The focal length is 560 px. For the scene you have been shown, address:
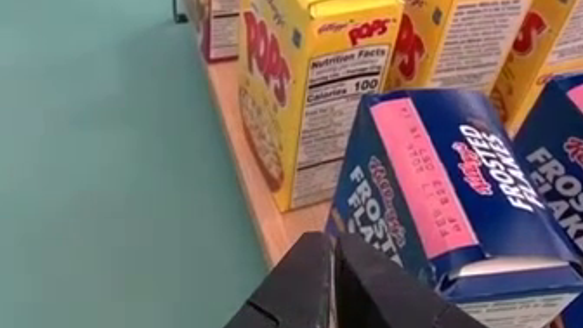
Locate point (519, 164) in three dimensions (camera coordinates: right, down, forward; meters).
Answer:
(0.065, 0.000, 0.160)

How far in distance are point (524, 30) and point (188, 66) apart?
9.62 inches

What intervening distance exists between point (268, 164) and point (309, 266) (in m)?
0.206

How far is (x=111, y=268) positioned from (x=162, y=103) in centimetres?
13.7

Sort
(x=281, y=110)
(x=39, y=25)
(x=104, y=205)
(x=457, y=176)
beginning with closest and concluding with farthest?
(x=457, y=176)
(x=281, y=110)
(x=104, y=205)
(x=39, y=25)

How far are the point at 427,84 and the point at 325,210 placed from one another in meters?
0.084

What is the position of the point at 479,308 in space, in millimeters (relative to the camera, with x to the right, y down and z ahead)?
(46, 35, 136)

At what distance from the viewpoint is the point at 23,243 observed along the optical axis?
0.315 m

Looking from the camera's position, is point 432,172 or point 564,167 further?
point 564,167

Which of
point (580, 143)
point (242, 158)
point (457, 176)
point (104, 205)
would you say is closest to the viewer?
point (457, 176)

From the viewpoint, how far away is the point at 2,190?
33.8cm

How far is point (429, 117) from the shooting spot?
16.6 cm

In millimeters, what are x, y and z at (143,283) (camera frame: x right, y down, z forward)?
(-81, 65, 306)

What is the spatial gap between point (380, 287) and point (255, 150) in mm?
231

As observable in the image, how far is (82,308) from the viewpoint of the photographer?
0.293 meters

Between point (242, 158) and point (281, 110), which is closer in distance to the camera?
point (281, 110)

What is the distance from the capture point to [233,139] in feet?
1.067

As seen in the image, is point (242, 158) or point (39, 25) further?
point (39, 25)

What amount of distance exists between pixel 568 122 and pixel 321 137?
0.345 feet

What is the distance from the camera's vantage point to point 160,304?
29.9 centimetres

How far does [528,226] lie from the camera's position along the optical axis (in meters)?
0.142

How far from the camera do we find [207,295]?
0.305m

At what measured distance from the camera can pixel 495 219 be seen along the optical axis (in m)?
0.141
